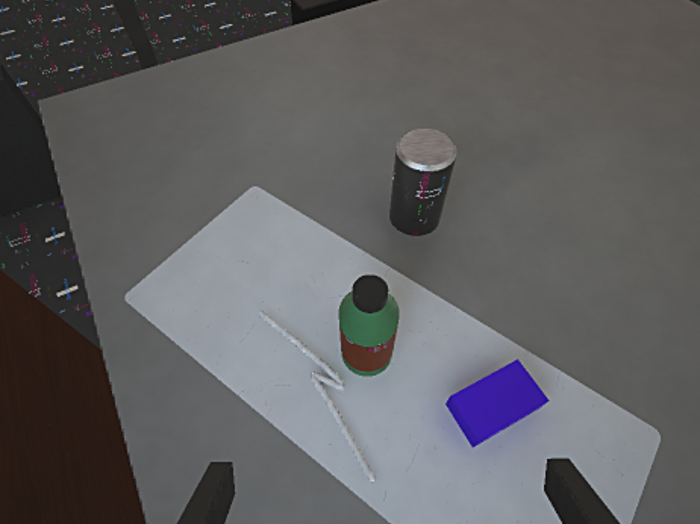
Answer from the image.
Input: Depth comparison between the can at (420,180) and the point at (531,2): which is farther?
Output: The point at (531,2)
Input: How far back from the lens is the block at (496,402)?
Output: 421 mm
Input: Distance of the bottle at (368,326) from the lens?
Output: 378 mm
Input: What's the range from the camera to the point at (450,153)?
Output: 472 mm
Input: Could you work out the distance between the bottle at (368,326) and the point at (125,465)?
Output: 1020 mm
